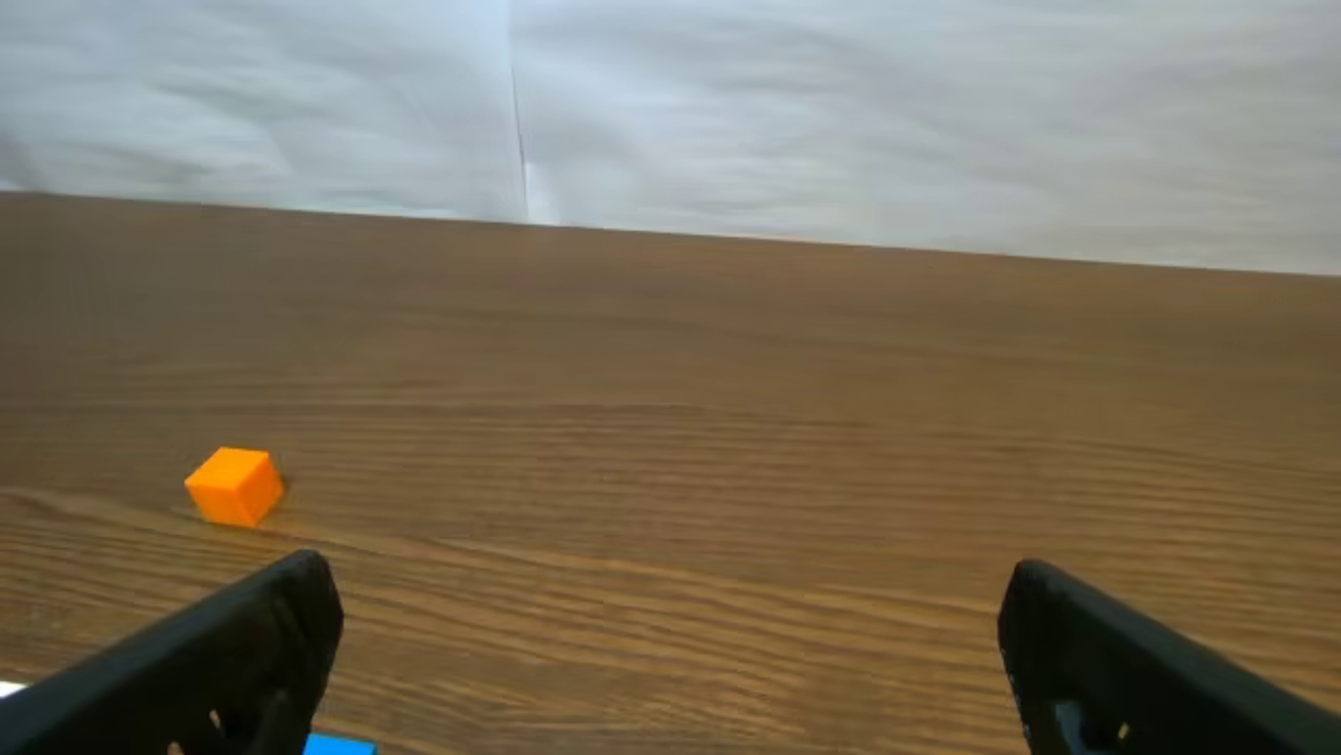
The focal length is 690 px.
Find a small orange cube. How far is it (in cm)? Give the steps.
Location: (235, 485)
Edge pixels: (210, 457), (263, 516)
Apparent span = √((263 - 210)² + (516 - 457)²) = 79 px
Real span ≈ 3.9 cm
Distance from the camera = focal length · real span / apparent span = 690 · 3.9 / 79 = 34.1 cm
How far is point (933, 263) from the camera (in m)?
0.58
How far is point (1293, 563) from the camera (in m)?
0.32
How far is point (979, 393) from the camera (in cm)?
42.7
